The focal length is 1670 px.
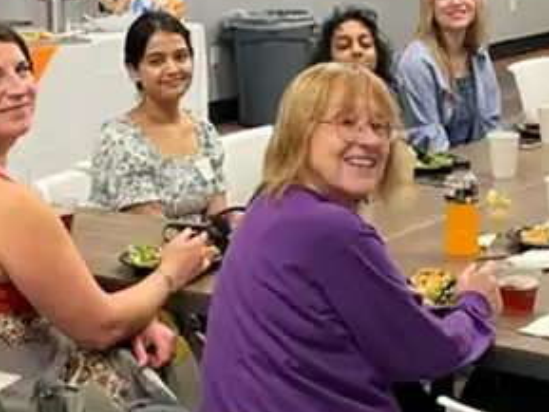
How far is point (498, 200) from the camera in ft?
11.3

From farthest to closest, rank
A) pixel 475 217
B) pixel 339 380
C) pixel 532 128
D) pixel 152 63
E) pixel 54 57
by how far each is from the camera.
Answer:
1. pixel 54 57
2. pixel 532 128
3. pixel 152 63
4. pixel 475 217
5. pixel 339 380

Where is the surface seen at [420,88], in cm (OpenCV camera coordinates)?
(42, -34, 483)

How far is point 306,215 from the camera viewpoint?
2.35m

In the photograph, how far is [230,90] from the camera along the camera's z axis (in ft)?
31.3

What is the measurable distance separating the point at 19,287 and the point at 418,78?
243 cm

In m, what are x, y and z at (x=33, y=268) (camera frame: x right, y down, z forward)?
(-0.36, 0.09, 2.57)

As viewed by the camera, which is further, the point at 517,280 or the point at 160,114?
the point at 160,114

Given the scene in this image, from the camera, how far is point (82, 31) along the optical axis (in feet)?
25.5

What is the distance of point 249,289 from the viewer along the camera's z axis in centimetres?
239

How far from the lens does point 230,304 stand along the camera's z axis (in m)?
2.44

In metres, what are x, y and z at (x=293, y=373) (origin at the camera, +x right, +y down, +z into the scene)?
(0.03, 0.23, 2.36)

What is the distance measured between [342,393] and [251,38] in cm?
693

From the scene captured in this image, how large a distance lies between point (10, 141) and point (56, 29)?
520 cm

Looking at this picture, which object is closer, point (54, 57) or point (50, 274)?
point (50, 274)

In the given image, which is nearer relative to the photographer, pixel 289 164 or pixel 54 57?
pixel 289 164

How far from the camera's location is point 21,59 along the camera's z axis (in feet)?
9.17

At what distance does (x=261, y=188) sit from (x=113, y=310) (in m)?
0.36

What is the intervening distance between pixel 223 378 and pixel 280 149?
0.35 meters

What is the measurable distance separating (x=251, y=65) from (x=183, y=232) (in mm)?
6295

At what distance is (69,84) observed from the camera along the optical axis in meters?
7.21

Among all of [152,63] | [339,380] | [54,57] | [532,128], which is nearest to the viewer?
[339,380]

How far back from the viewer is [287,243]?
92.4 inches
